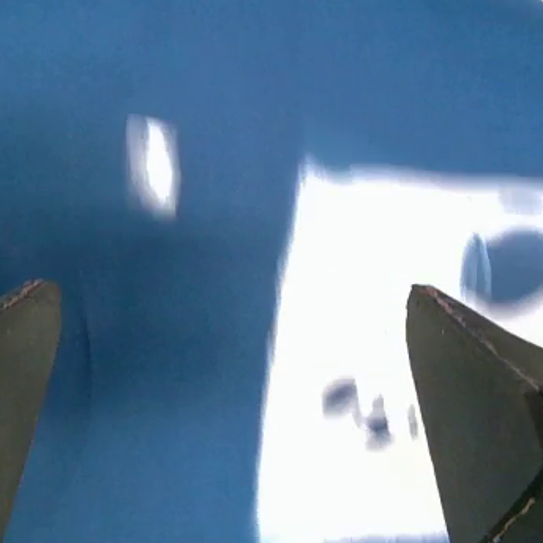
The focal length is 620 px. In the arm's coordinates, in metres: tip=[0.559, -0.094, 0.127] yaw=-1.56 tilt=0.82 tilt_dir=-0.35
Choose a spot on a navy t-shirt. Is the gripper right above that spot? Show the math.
Navy t-shirt: at (289, 24)
Where the gripper would land: (147, 236)
Gap right in the image ≈ 0.059 m
Gap up in the image ≈ 0.085 m
Image right, in the arm's axes = (cos(yaw), sin(yaw)) = (cos(-1.56), sin(-1.56)) = (0.011, -1.000)
Image up, in the arm's axes = (-sin(yaw), cos(yaw)) = (1.000, 0.011)
Move = gap right × image right + gap up × image up = 0.059 × (0.011, -1.000) + 0.085 × (1.000, 0.011) = (0.086, -0.058) m
Goal = tip + move = (0.559, -0.094) + (0.086, -0.058) = (0.645, -0.152) m
Length of the move = √(0.086² + (-0.058)²) = 0.104 m
Lined up (within 0.02 m)? 0.104 ≥ 0.02, so no
